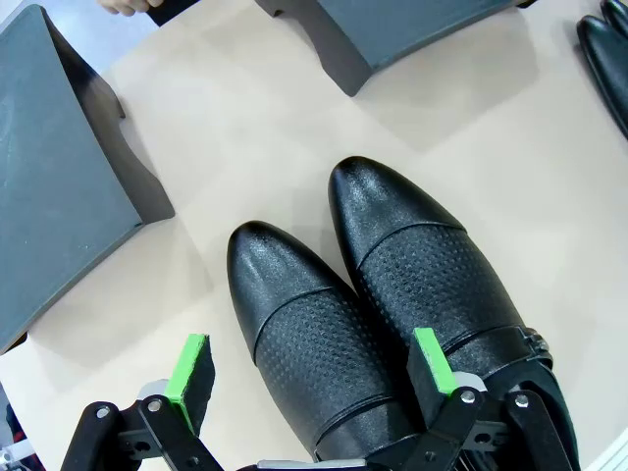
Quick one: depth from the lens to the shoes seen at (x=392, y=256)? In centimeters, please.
20.1 centimeters
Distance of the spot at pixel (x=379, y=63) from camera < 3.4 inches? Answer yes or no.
No
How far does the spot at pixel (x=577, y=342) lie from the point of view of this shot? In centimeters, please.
22.5 centimeters
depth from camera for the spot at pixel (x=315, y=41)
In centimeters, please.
25.5 centimeters
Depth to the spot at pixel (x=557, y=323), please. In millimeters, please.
230 millimeters
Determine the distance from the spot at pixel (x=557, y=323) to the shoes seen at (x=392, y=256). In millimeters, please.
161 millimeters
